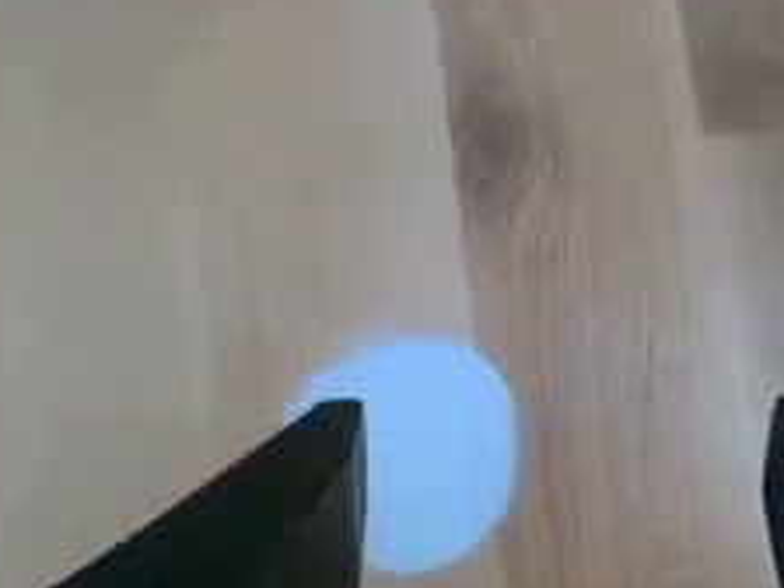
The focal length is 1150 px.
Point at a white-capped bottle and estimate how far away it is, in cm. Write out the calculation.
Position in the image: (397, 453)
Endpoints: (362, 341), (478, 544)
Span in pixels = sqrt((478 - 362)^2 + (544 - 341)^2) = 234 px
Actual span ≈ 2.6 cm
Depth = focal length * actual span / span in pixels = 1150 * 2.6 / 234 = 12.8 cm
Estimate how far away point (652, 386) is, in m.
0.189
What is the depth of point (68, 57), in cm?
20.0
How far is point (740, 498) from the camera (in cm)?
18.6
